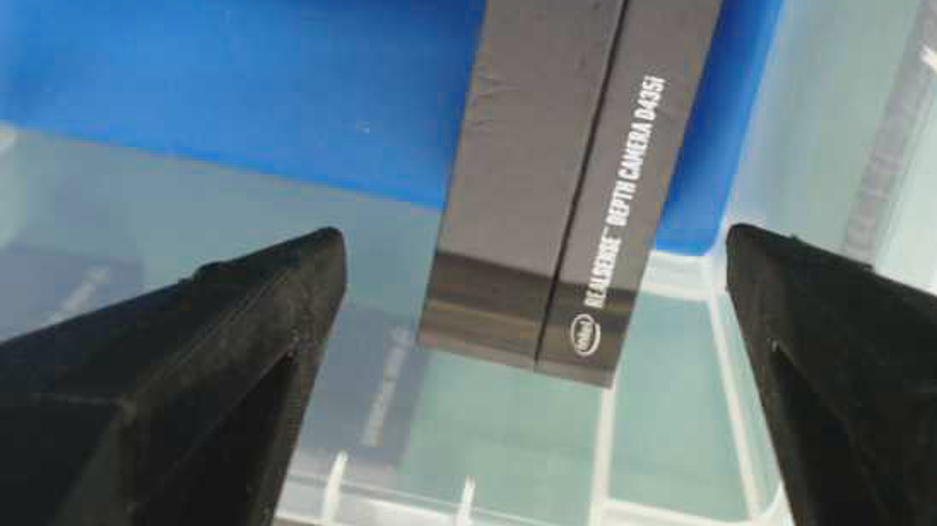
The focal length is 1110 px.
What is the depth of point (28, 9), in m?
0.35
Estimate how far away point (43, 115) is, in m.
0.36
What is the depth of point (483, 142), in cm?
26.4
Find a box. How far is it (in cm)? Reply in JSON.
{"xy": [590, 82], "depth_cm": 25.6}
